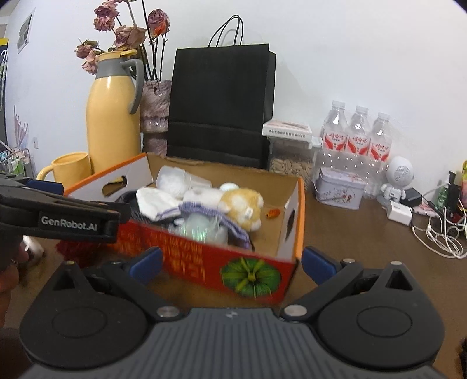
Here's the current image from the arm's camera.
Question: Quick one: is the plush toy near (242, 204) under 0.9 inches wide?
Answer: no

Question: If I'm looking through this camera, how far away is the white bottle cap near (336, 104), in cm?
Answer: 44.9

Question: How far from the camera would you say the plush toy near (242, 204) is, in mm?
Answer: 258

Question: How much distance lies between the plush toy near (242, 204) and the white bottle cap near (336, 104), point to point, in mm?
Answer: 381

